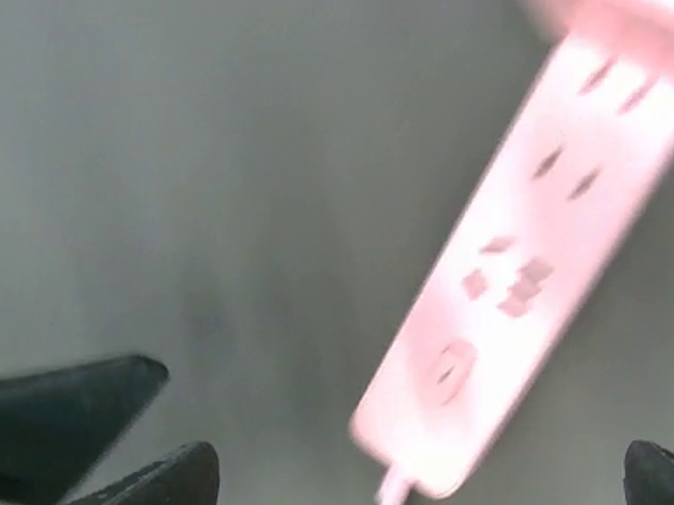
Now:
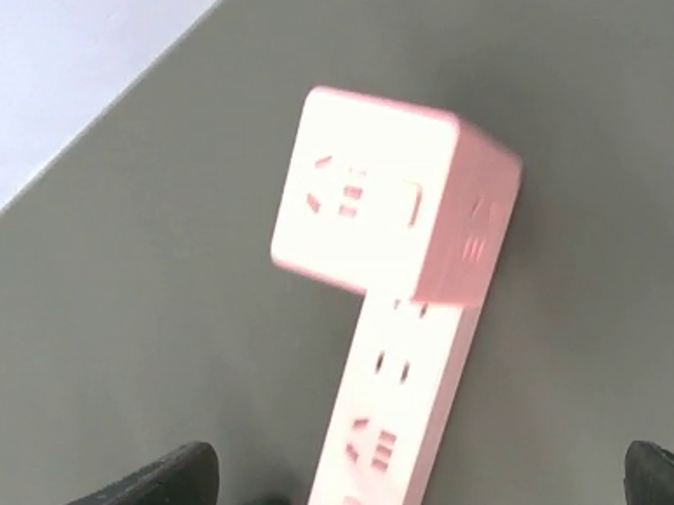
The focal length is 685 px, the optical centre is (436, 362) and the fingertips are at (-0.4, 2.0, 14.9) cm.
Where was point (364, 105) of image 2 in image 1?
out of view
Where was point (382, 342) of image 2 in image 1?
[562, 133]
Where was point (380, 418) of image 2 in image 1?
[531, 242]
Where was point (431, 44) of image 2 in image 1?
out of view
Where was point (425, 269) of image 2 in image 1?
out of view
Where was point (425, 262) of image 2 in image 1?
out of view
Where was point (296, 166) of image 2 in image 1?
out of view
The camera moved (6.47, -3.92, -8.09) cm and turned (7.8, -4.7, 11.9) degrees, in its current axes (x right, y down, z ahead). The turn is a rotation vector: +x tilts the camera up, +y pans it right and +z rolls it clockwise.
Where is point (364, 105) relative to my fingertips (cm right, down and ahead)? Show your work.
In image 1: out of view, so can't triangulate
Depth by eye ≈ 21.6 cm
Right of the camera = (x - centre x) · depth / focal length = (364 - 436) · 21.6 / 685 = -2.3 cm
Down from the camera = (y - centre y) · depth / focal length = (105 - 362) · 21.6 / 685 = -8.1 cm
Offset = (right, down, depth) - fingertips = (-2.3, -8.1, 21.6) - (-0.4, 2.0, 14.9) = (-1.9, -10.1, 6.7) cm
Between the fingers? no
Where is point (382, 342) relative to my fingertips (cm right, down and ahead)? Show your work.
In image 1: (562, 133)
Lens distortion: small
Corrected for the turn = (562, 133) rotated by (-7.8, 4.7, -11.9) degrees = (575, 203)
Shift in x = 575 - 382 = 193 px
Pixels from centre = 575 - 436 = 139 px
Depth = (focal length · move right - pixels from centre · move ahead) / shift = (685 · 6.47 - 139 · (-8.09)) / 193 = (4431.95 - (-1124.51)) / 193 = 5556.46 / 193 = 28.8 cm
Right of the camera = (x - centre x) · depth / focal length = (382 - 436) · 28.8 / 685 = -2.3 cm
Down from the camera = (y - centre y) · depth / focal length = (342 - 362) · 28.8 / 685 = -0.8 cm
Offset = (right, down, depth) - fingertips = (-2.3, -0.8, 28.8) - (-0.4, 2.0, 14.9) = (-1.9, -2.8, 13.9) cm
Between the fingers? no
